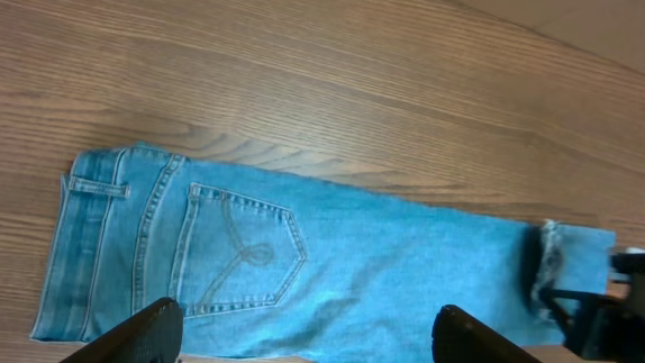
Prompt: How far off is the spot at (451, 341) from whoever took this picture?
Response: Roughly 84 mm.

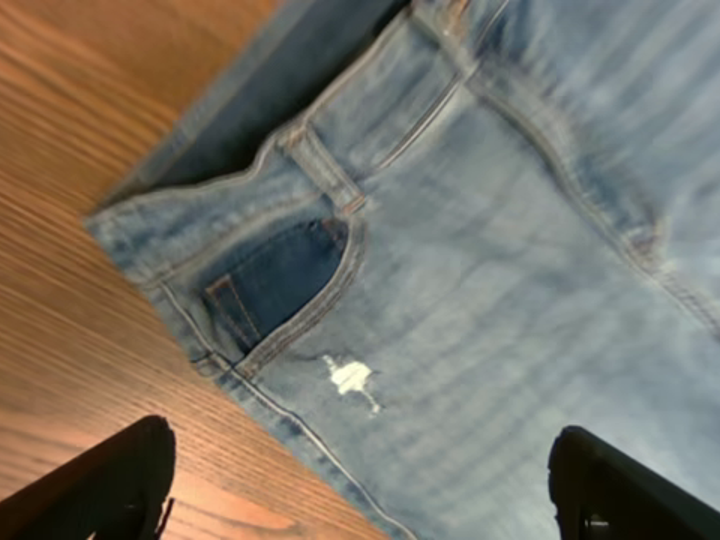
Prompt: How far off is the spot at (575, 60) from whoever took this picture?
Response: Roughly 253 mm.

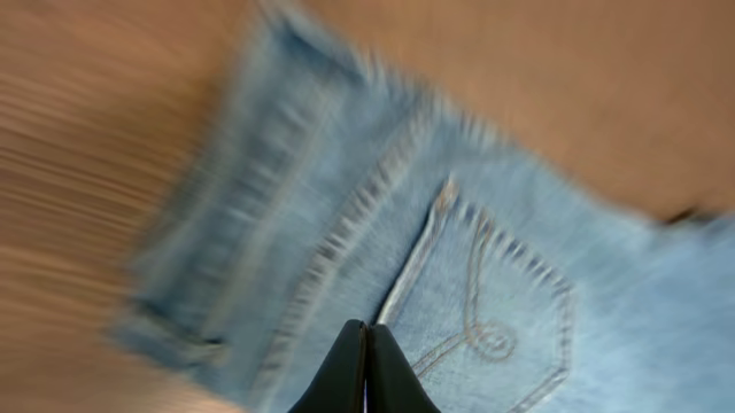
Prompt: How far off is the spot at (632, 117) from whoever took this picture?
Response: Roughly 267 mm.

